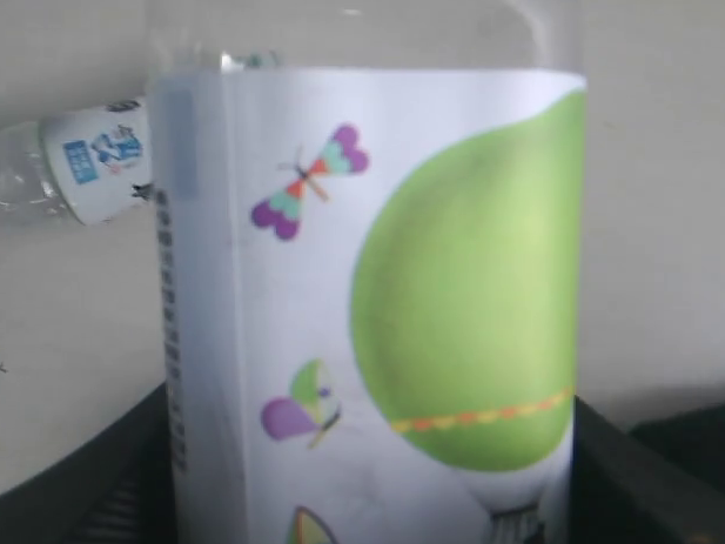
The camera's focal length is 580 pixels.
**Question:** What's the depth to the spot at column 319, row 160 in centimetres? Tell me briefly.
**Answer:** Estimated at 6.3 cm.

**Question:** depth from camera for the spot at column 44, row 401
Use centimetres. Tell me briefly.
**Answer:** About 36.9 cm.

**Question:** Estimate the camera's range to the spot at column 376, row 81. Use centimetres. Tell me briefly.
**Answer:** Maybe 6.2 cm.

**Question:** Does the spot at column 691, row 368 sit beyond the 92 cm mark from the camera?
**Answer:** No

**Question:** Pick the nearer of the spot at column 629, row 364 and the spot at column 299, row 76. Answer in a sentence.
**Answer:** I'd say the spot at column 299, row 76.

